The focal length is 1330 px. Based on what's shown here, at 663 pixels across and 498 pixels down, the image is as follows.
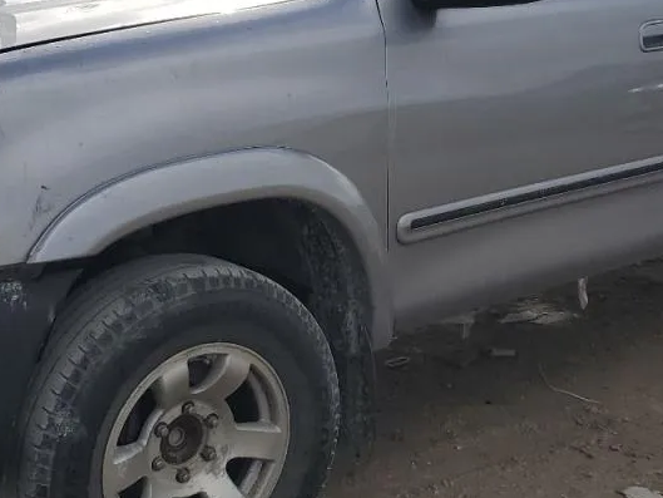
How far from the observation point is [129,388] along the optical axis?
2660 millimetres

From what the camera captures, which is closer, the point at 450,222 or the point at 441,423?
the point at 450,222

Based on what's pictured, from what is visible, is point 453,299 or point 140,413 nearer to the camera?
point 140,413

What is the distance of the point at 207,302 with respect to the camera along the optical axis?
8.94ft

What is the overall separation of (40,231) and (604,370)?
262cm

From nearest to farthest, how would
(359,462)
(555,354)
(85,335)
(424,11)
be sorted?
(85,335)
(424,11)
(359,462)
(555,354)

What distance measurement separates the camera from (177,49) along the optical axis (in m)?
2.73

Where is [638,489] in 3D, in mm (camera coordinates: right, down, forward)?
(840, 659, 3674)

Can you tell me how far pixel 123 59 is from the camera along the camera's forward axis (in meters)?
2.65

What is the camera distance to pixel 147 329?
2634 millimetres

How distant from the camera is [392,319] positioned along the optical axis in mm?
3292

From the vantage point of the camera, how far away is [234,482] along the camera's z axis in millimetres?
3008

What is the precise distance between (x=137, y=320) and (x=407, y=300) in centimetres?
90

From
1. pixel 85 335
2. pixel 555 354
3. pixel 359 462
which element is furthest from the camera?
pixel 555 354

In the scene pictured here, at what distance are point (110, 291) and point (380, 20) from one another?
0.94 m

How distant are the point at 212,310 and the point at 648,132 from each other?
1634 mm

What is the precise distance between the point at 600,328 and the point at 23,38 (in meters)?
2.97

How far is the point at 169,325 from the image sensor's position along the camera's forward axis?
2.67 meters

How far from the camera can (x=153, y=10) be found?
292cm

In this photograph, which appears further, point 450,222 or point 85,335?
point 450,222

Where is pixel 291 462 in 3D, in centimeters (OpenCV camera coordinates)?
(-9, 48, 302)

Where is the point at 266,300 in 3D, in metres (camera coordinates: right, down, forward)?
(-0.14, 0.11, 2.86)

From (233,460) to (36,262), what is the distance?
2.54 ft
